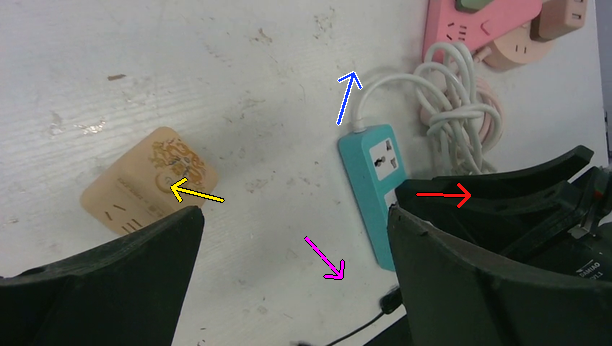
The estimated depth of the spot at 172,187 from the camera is 193 mm.
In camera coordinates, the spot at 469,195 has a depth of 285 mm.
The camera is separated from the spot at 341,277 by 340 mm.
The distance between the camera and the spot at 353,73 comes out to 325 mm.
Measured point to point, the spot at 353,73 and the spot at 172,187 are 220 mm apart.
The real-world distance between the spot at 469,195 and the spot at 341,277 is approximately 156 mm.
